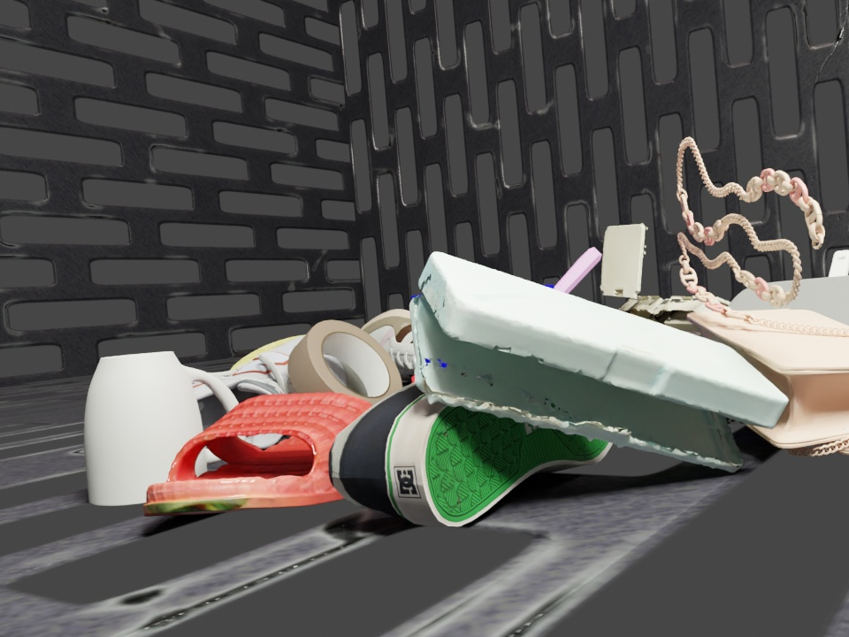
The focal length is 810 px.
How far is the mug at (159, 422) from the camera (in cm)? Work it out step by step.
Opposite edges: (139, 353), (138, 504)
Physical size across the line of sight ≈ 10.1 cm
Size in pixels = √((139 − 138)² + (504 − 353)²) = 151 px
Depth = focal length × physical size ÷ size in pixels = 810 × 10.1 ÷ 151 = 54.2 cm
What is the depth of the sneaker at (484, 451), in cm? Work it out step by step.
Opposite edges: (330, 472), (608, 444)
Physical size across the line of sight ≈ 16.1 cm
Size in pixels = √((608 − 330)² + (472 − 444)²) = 279 px
Depth = focal length × physical size ÷ size in pixels = 810 × 16.1 ÷ 279 = 46.7 cm
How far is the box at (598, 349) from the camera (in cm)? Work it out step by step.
Opposite edges: (410, 306), (777, 423)
Physical size across the line of sight ≈ 19.6 cm
Size in pixels = √((777 − 410)² + (423 − 306)²) = 385 px
Depth = focal length × physical size ÷ size in pixels = 810 × 19.6 ÷ 385 = 41.2 cm
